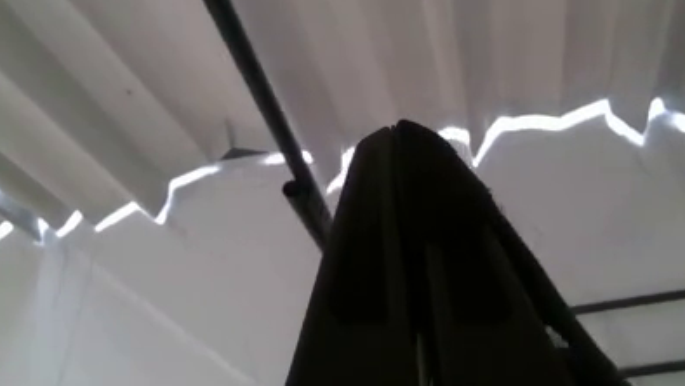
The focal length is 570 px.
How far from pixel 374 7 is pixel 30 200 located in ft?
3.65

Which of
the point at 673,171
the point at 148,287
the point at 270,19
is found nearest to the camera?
the point at 270,19

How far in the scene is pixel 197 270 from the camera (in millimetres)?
1513

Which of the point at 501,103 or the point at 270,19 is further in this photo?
the point at 501,103

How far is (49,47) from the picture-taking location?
1.25 m

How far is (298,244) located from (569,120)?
0.79 m

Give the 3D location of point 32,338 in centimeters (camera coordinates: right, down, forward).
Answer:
(-82.4, 38.5, 152.7)

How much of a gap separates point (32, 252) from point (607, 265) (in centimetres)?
156.5

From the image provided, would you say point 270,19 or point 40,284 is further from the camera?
point 40,284

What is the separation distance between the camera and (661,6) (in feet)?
3.82

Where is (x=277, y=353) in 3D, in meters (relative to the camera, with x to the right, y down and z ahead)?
(-0.150, 0.374, 1.341)

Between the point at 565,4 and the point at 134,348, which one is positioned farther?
the point at 134,348

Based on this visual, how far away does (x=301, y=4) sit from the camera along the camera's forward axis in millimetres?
1177

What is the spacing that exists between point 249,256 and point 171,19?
62.6 centimetres

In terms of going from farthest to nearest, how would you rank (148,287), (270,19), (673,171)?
(148,287), (673,171), (270,19)

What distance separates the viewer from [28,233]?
168.2 cm

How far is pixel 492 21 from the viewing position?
4.080ft

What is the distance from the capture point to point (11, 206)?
1.60 meters

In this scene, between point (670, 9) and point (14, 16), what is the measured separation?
4.583 ft

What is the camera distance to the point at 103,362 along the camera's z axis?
1.44 meters

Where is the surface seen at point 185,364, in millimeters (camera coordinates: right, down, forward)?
(-376, 410, 1383)

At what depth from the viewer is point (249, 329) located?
1.39 meters

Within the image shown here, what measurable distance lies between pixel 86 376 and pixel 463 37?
122.7cm
